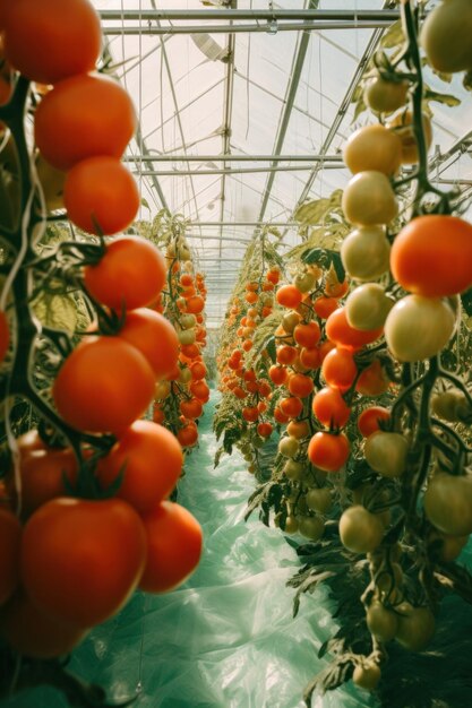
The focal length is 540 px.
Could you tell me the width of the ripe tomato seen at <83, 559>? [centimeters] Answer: That'd be about 6.9 centimeters.
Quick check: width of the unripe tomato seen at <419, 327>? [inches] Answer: Something like 1.9 inches.
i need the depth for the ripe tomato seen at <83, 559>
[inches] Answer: It's roughly 10.8 inches from the lens.
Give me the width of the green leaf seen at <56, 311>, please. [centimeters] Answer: Something like 3.7 centimeters.
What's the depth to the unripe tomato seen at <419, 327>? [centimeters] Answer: I'd say 39.8 centimeters.
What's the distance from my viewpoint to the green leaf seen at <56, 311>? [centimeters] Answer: Around 42.5 centimeters.
